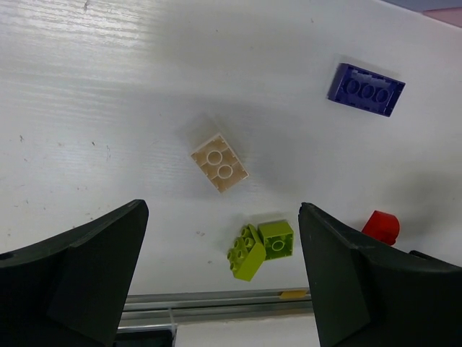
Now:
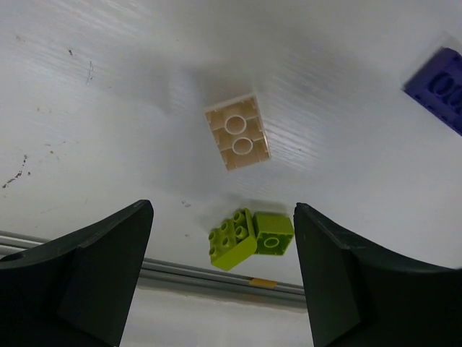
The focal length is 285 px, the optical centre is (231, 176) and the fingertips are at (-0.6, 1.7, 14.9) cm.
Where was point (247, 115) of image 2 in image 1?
[221, 149]
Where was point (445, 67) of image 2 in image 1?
[345, 75]
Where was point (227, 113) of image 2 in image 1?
[207, 151]
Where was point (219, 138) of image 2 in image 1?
[207, 171]
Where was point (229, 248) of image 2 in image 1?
[243, 258]
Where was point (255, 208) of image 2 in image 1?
[257, 222]
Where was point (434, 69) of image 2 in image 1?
[340, 78]
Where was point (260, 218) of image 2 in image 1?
[263, 227]
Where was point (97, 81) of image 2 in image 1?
[113, 157]
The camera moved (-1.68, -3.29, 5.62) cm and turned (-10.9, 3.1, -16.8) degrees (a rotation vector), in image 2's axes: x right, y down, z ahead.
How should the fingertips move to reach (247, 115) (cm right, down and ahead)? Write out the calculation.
In image 1: (221, 149)
Lens distortion: small
Without the rotation = (221, 149) rotated by (10.9, -3.1, 16.8) degrees = (222, 89)
Disparity in y = 89 - 115 = -26 px
Pixels from centre = 89 - 176 = -87 px
Depth = (focal length * move down - pixels from centre * move ahead) / disparity = (285 * (-3.29) - (-87) * 5.62) / (-26) = (-937.65 - (-488.94)) / (-26) = -448.71 / (-26) = 17.3 cm
Right of the camera = (x - centre x) * depth / focal length = (247 - 231) * 17.3 / 285 = 1.0 cm
Down from the camera = (y - centre y) * depth / focal length = (115 - 176) * 17.3 / 285 = -3.7 cm
From the fingertips = (right, down, depth) - fingertips = (1.0, -3.7, 17.3) - (-0.6, 1.7, 14.9) = (1.6, -5.4, 2.4) cm
Between the fingers? no
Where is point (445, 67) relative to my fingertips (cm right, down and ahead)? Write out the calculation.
In image 1: (345, 75)
Lens distortion: small
Without the rotation = (345, 75) rotated by (10.9, -3.1, 16.8) degrees = (369, 52)
Disparity in x = 369 - 445 = -76 px
Pixels from centre = 369 - 231 = 138 px
Depth = (focal length * move right - pixels from centre * move ahead) / disparity = (285 * (-1.68) - 138 * 5.62) / (-76) = (-478.8 - 775.56) / (-76) = -1254.36 / (-76) = 16.5 cm
Right of the camera ~ 12.6 cm
Down from the camera ~ -6.4 cm
From the fingertips = (right, down, depth) - fingertips = (12.6, -6.4, 16.5) - (-0.6, 1.7, 14.9) = (13.2, -8.1, 1.6) cm
Between the fingers? no
